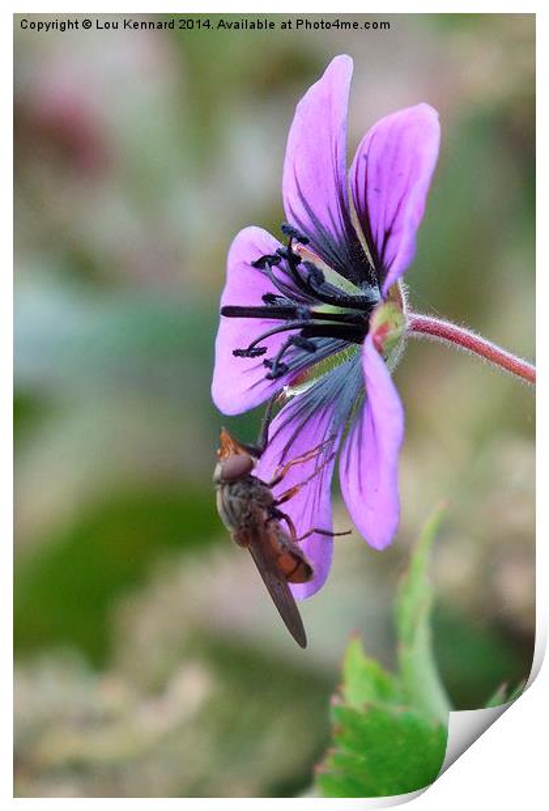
What's the span of the fly at (266,521) along its longest direction, in cm? About 1.0 cm.
From the image, estimate how long the purple flower at (330,310) really is. Answer in cm. I'd say 2.5 cm.
